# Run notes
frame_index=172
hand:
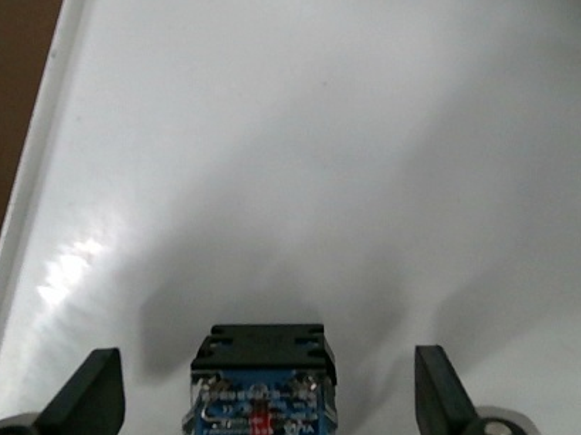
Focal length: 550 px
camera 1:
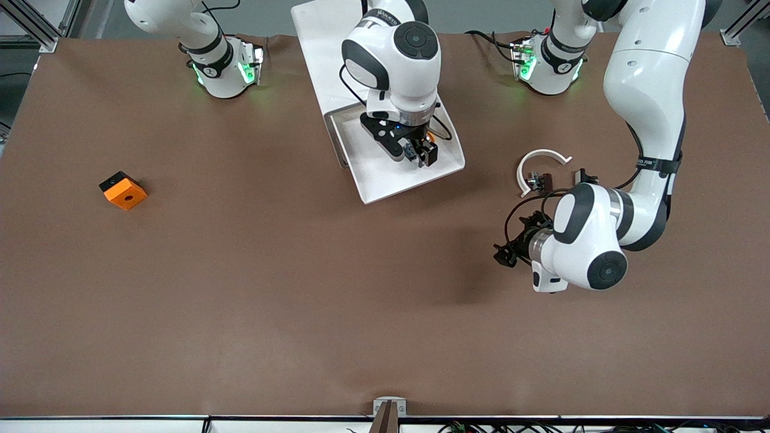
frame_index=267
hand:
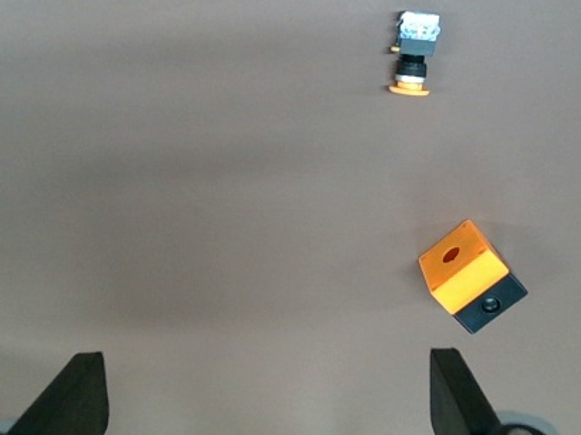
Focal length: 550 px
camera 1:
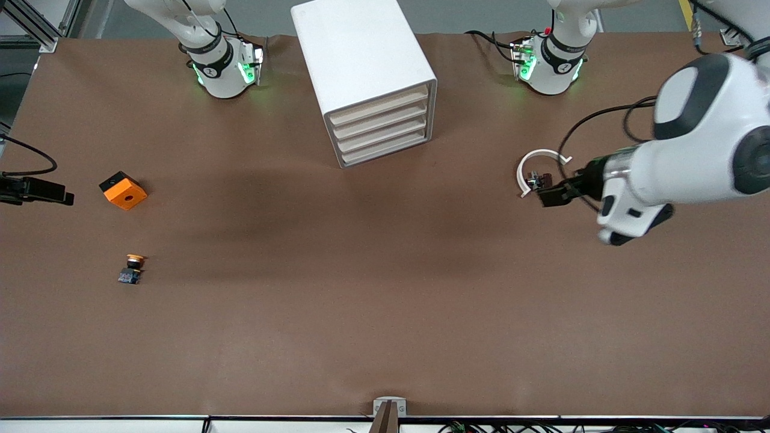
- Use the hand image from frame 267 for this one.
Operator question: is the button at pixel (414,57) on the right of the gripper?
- yes
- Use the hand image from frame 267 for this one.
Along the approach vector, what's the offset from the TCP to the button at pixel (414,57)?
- Close to 0.377 meters.
